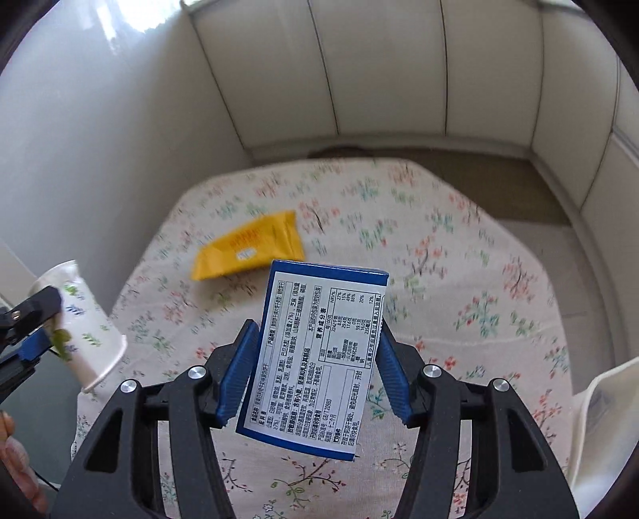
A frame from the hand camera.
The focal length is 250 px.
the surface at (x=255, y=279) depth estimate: 10.6 in
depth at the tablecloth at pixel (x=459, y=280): 8.4 in
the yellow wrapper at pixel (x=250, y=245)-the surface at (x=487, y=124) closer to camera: the yellow wrapper at pixel (x=250, y=245)
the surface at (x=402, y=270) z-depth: 9.3 in
